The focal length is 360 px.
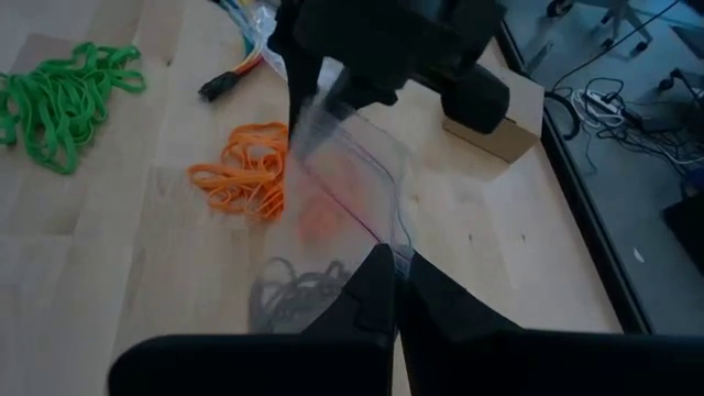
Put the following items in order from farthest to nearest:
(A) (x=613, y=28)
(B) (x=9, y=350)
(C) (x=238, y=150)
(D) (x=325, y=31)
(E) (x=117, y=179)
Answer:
(A) (x=613, y=28)
(C) (x=238, y=150)
(E) (x=117, y=179)
(B) (x=9, y=350)
(D) (x=325, y=31)

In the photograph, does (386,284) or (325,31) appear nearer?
(386,284)

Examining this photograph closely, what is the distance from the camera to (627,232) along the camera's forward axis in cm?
156.3

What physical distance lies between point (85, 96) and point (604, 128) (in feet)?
7.498

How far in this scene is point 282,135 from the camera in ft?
1.193

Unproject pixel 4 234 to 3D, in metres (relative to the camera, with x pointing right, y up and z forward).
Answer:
(-0.252, -0.026, 0.254)

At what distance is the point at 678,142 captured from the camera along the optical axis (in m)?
2.074

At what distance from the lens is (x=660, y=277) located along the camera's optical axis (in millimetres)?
1482

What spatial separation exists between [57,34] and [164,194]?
0.696ft

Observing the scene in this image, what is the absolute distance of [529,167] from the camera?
1.514 feet

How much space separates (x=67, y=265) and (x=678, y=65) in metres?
3.686

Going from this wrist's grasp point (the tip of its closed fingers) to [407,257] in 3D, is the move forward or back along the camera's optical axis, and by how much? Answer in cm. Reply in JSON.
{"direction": "back", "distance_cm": 1.8}

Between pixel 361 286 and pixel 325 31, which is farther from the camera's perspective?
pixel 325 31

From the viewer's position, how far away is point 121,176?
30.0cm

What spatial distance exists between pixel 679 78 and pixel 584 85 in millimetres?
929

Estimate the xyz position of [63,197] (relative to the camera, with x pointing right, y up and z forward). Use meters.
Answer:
(-0.230, 0.001, 0.278)

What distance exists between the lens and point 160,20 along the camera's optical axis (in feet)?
1.307

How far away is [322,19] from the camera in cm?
13.5

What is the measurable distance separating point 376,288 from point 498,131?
1.309 feet

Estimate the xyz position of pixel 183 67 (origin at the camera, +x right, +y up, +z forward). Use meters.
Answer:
(-0.182, 0.139, 0.375)

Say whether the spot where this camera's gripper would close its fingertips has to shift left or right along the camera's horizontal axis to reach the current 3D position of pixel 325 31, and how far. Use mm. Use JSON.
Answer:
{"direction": "left", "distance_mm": 22}

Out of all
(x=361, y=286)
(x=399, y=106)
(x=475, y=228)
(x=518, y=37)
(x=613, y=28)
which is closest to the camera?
(x=361, y=286)

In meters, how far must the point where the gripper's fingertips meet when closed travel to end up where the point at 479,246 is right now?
0.292

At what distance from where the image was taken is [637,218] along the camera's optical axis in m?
1.630

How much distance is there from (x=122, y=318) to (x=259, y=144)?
0.181m

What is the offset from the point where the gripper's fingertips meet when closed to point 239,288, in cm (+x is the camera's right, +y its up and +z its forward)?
(-10.2, -5.3, 17.4)

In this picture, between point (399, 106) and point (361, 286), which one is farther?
point (399, 106)
